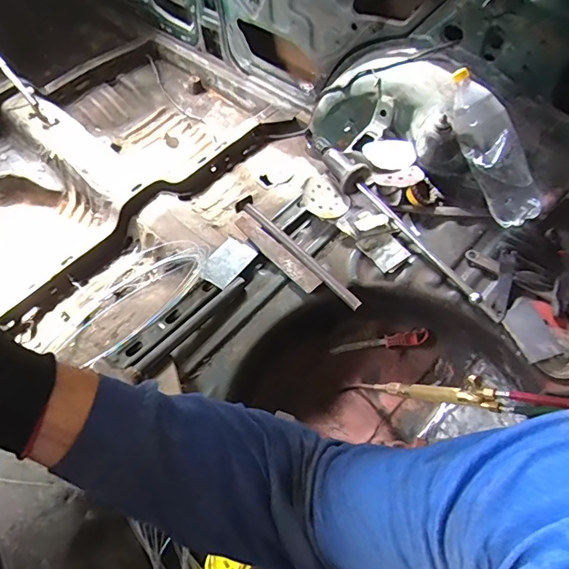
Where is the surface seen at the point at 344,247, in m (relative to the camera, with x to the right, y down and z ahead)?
(0.133, -0.081, 1.013)

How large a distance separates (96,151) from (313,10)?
0.827 metres

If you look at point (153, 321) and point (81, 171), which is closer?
point (153, 321)

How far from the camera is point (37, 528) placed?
63.1 centimetres

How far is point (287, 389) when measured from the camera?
41.16 inches

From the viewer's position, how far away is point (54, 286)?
1.305 metres

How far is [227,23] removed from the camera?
1.536 metres

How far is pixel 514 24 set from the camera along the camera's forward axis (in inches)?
34.30

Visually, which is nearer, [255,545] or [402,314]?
[255,545]

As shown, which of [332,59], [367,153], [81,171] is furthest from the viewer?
[81,171]

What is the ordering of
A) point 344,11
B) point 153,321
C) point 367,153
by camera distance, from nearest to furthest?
point 153,321, point 367,153, point 344,11

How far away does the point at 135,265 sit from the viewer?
4.400 ft

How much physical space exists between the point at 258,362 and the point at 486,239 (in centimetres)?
57.6

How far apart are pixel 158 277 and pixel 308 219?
0.499 meters

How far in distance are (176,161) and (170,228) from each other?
0.457 metres

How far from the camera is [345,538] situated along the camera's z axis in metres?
0.305

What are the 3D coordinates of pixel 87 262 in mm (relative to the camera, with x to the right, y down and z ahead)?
(-579, -66, 1340)

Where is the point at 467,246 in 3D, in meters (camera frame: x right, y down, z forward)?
(0.389, -0.080, 0.966)

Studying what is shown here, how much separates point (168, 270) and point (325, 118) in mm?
612

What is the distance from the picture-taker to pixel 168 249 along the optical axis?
1283 millimetres

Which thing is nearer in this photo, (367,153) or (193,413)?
(193,413)

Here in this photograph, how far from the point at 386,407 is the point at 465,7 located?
83.5 centimetres

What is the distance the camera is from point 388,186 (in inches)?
40.54
